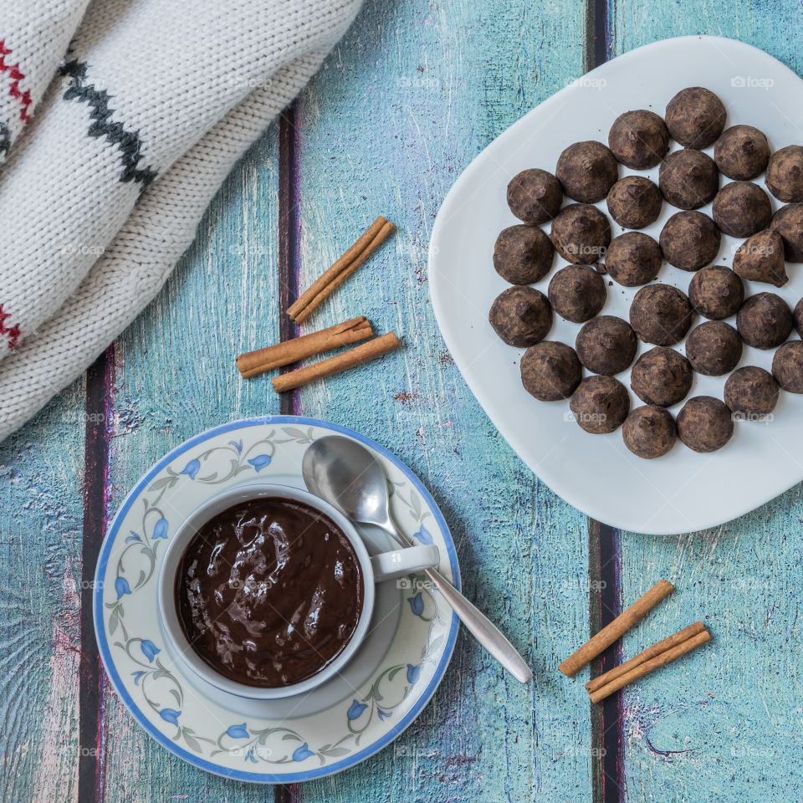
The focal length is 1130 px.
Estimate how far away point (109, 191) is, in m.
0.479
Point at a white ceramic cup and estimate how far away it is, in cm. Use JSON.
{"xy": [366, 566], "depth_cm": 43.9}
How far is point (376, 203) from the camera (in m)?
0.515
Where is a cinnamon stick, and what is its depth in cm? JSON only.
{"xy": [304, 347], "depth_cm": 50.6}
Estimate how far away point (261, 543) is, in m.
0.445
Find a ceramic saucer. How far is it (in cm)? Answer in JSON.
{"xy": [287, 722], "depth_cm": 46.9}
